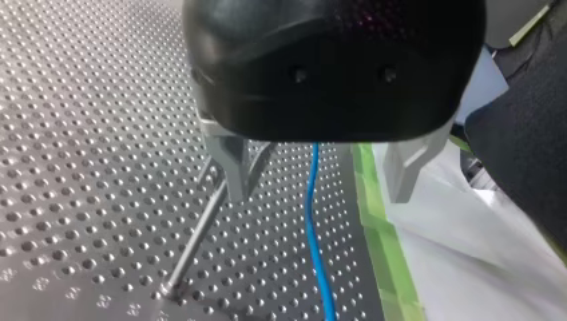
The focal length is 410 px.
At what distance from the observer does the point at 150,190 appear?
0.37 metres

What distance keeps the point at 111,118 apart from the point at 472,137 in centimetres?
78.0

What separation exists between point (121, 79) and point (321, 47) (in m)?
0.46

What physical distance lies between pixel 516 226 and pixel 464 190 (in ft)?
0.35

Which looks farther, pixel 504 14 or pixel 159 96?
pixel 504 14

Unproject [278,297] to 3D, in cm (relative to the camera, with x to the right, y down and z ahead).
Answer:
(-0.8, 10.4, 33.8)

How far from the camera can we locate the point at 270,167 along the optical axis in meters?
0.48

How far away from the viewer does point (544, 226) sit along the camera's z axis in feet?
2.40

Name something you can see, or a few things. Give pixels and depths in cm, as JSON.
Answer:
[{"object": "white sheet", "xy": [468, 254], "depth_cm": 54.3}, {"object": "thin post", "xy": [194, 246], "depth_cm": 27.1}]

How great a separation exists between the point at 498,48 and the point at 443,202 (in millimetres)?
818

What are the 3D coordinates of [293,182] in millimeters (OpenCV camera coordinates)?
(6, 11, 480)

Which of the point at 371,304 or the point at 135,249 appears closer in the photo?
the point at 135,249

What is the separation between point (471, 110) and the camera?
3.169 ft

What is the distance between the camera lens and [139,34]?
597 mm

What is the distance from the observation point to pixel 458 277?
48.8 cm

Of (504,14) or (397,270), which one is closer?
(397,270)

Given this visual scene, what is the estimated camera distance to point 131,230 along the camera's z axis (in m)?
0.32

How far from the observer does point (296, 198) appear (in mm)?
458
